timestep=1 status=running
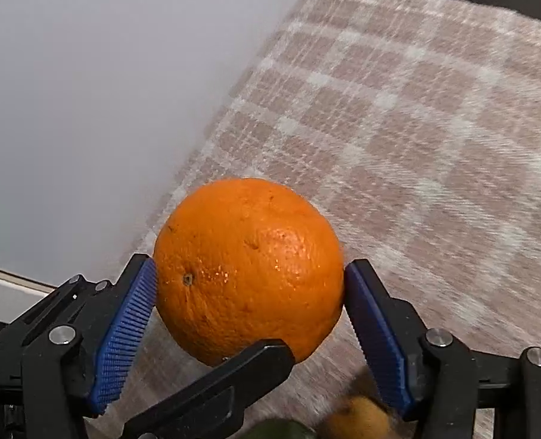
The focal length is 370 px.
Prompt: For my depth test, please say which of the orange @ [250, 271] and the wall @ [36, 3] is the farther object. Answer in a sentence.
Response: Between the wall @ [36, 3] and the orange @ [250, 271], the one that lies farther from the camera is the wall.

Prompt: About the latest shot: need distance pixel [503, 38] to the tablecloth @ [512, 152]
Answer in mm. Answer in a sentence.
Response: The direct distance between pixel [503, 38] and the tablecloth @ [512, 152] works out to 73 mm.

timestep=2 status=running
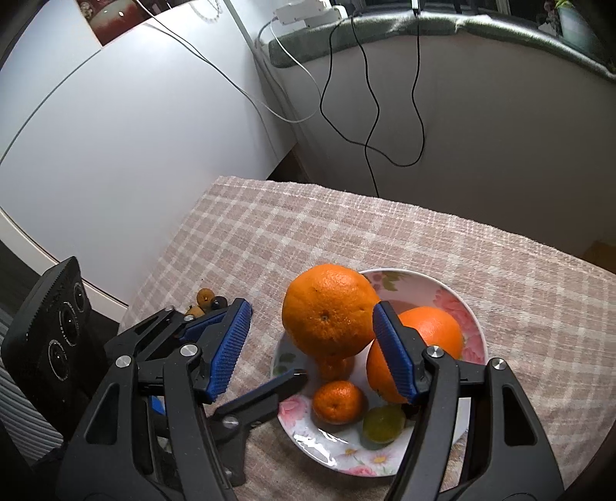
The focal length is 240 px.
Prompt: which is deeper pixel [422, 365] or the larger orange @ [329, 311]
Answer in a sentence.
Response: As for pixel [422, 365] and the larger orange @ [329, 311], the farther away is the larger orange @ [329, 311].

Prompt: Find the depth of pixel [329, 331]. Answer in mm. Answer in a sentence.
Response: The z-distance from the camera to pixel [329, 331] is 147 mm.

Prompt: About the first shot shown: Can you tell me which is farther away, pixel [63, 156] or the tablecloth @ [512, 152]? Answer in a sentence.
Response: Between pixel [63, 156] and the tablecloth @ [512, 152], the greater distance from the camera belongs to pixel [63, 156].

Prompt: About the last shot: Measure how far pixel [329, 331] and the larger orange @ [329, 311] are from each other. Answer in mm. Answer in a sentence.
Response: Measured point to point, pixel [329, 331] and the larger orange @ [329, 311] are 14 mm apart.

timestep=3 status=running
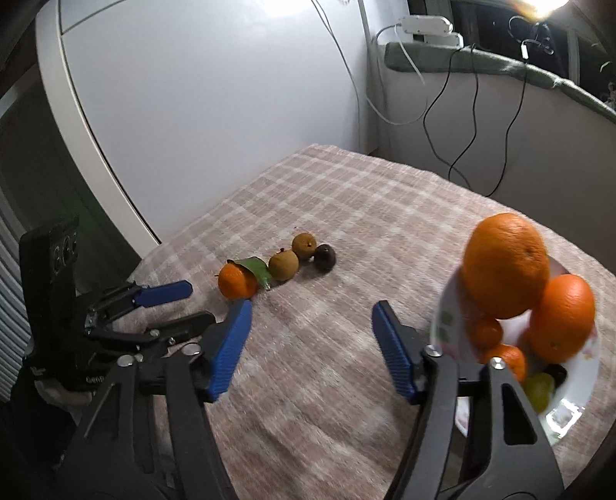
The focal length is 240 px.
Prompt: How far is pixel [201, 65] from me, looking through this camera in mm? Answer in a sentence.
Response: The range from the camera to pixel [201, 65] is 251 mm.

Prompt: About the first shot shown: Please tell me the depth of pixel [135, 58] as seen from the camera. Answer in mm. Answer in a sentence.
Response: The distance between the lens and pixel [135, 58] is 214 mm.

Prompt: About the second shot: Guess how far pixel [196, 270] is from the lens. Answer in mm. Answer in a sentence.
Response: From where the picture was taken, pixel [196, 270] is about 331 mm away.

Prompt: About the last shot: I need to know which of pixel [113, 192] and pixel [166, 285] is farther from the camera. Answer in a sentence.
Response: Checking pixel [113, 192] against pixel [166, 285], the farther from the camera turns out to be pixel [113, 192].

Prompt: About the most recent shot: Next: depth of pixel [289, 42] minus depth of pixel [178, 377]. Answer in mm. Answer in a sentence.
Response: Along the optical axis, pixel [289, 42] is offset behind pixel [178, 377] by 262 mm.

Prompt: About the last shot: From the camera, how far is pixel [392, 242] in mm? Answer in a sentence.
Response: Pixel [392, 242] appears at a camera distance of 231 mm.

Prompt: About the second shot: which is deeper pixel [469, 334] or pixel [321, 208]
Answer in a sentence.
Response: Looking at pixel [469, 334] and pixel [321, 208], the one further back is pixel [321, 208].

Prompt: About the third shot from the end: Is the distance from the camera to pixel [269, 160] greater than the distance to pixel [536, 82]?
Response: yes

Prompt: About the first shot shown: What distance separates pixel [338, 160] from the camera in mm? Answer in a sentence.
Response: As far as I can tell, pixel [338, 160] is 198 mm from the camera.

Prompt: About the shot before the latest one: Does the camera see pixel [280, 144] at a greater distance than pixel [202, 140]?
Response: yes

